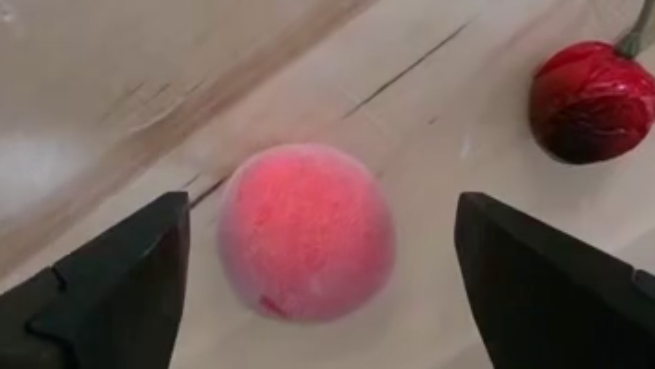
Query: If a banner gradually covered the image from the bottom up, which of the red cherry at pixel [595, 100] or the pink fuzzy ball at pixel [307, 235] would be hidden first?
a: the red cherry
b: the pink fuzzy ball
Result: b
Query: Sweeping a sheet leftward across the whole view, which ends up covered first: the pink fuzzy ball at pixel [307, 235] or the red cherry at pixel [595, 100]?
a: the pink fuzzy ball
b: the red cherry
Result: b
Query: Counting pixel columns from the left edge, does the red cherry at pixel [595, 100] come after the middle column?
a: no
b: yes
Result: b
